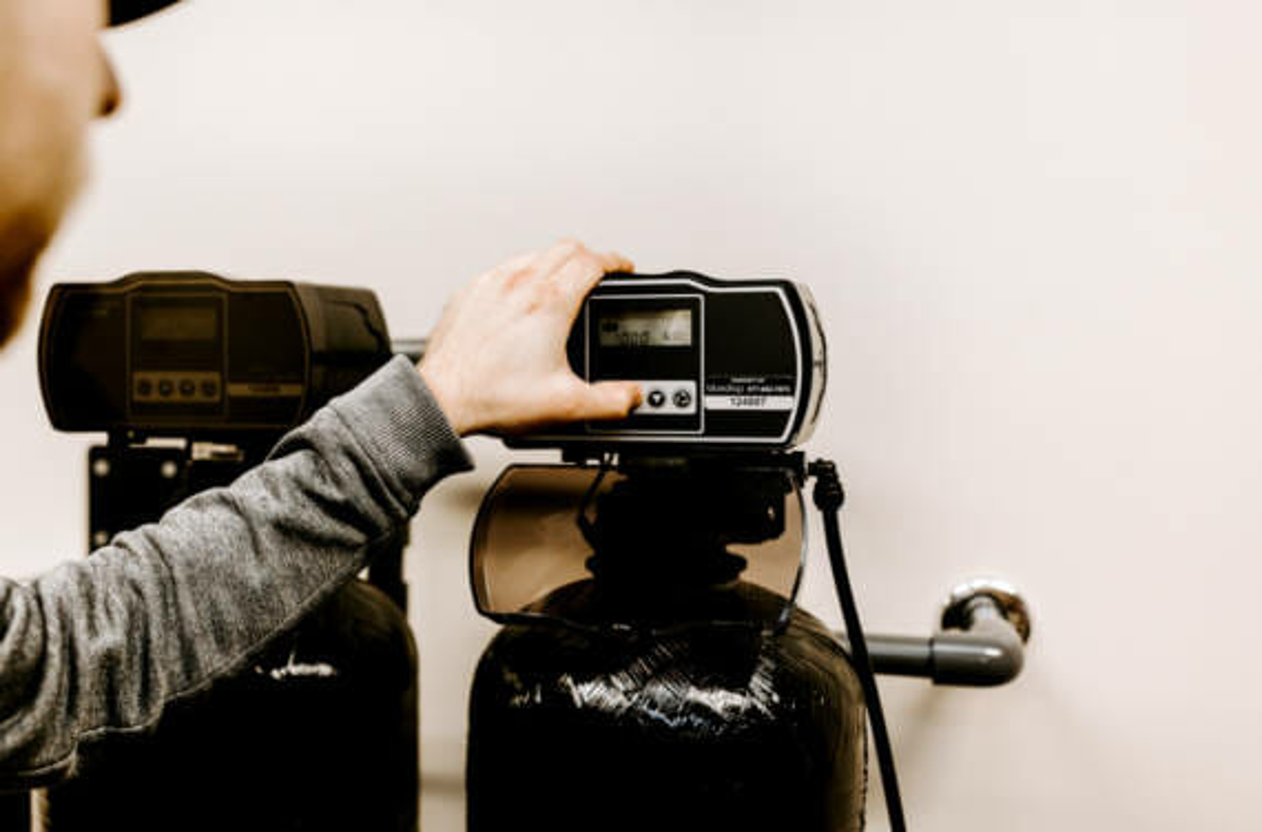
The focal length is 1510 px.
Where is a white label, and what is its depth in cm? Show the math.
Pixel: (749, 401)
Edges: (707, 401), (791, 401)
Size in the image = 791 - 707 = 84 px
Physical size ≈ 5.2 cm
Depth = focal length * physical size / size in the image = 1510 * 5.2 / 84 = 93.5 cm
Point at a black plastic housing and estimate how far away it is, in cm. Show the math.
Pixel: (204, 352)
Edges: (40, 361), (386, 344)
Size in the image = sqrt((386 - 40)^2 + (361 - 344)^2) = 346 px
Physical size ≈ 24.4 cm
Depth = focal length * physical size / size in the image = 1510 * 24.4 / 346 = 106.5 cm
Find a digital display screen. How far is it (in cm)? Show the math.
Pixel: (647, 328)
Edges: (596, 328), (691, 328)
Size in the image = 691 - 596 = 95 px
Physical size ≈ 6.0 cm
Depth = focal length * physical size / size in the image = 1510 * 6.0 / 95 = 95.4 cm
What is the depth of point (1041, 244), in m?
1.246
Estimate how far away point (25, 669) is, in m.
0.858
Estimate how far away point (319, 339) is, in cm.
107.1
